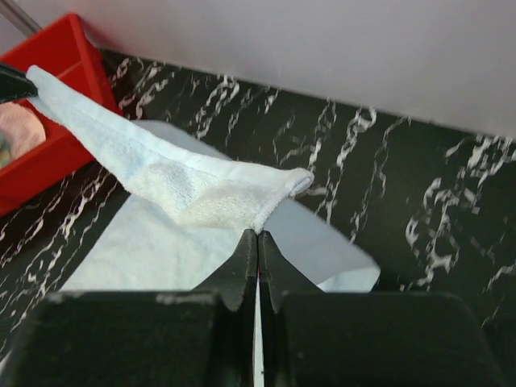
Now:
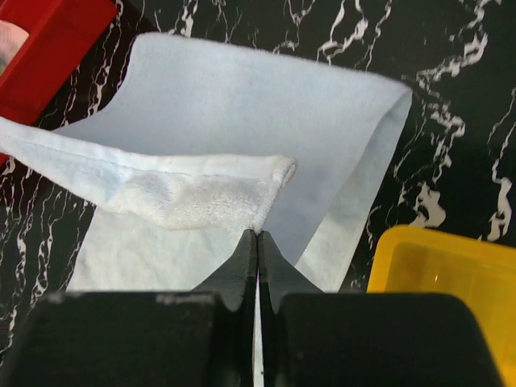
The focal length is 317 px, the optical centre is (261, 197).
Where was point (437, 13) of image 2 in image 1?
[394, 258]
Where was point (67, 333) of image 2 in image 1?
on the gripper
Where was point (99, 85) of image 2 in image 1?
[84, 199]
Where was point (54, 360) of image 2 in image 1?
on the gripper
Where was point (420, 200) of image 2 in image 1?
out of view
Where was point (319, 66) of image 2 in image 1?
hidden
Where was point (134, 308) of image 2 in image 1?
on the gripper
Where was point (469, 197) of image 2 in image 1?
out of view
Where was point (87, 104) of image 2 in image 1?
[67, 212]
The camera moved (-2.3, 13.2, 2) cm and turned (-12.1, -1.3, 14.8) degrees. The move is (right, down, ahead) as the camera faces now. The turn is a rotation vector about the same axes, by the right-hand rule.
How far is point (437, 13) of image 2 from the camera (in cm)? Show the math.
Match in image 1: (394, 258)
Lens distortion: small
With the camera's turn undone = (394, 258) rotated by (12.1, 1.3, -14.8) degrees = (404, 154)
Disparity in y = 154 - 13 = 141 px
Pixels from centre = 154 - 197 = -43 px
Depth = (focal length · move down - pixels from centre · move ahead) / disparity = (317 · 13.2 - (-43) · 2) / 141 = (4184.4 - (-86)) / 141 = 4270.4 / 141 = 30.3 cm
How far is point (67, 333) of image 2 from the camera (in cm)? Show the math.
Match in image 1: it moves with the camera, so can't triangulate
Depth by eye ≈ 3.2 cm
